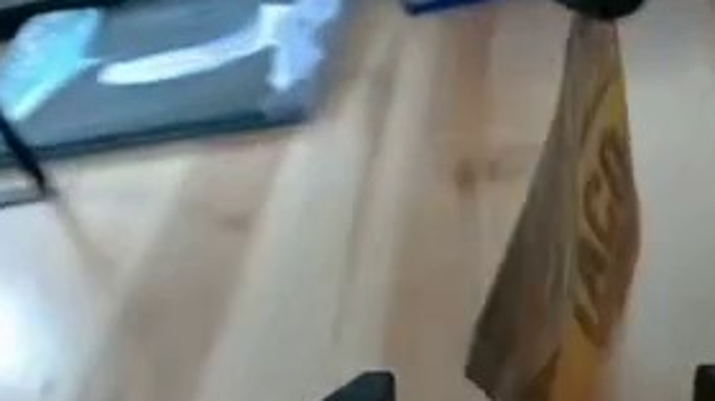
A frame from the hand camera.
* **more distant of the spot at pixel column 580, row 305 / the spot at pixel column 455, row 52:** The spot at pixel column 455, row 52.
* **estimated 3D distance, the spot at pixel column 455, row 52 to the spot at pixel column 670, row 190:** 15 cm.
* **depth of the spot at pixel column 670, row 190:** 26 cm.
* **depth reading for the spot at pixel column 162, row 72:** 45 cm.
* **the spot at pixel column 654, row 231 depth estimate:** 25 cm.
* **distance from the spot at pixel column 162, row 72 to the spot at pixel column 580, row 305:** 36 cm.
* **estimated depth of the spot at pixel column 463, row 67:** 37 cm.
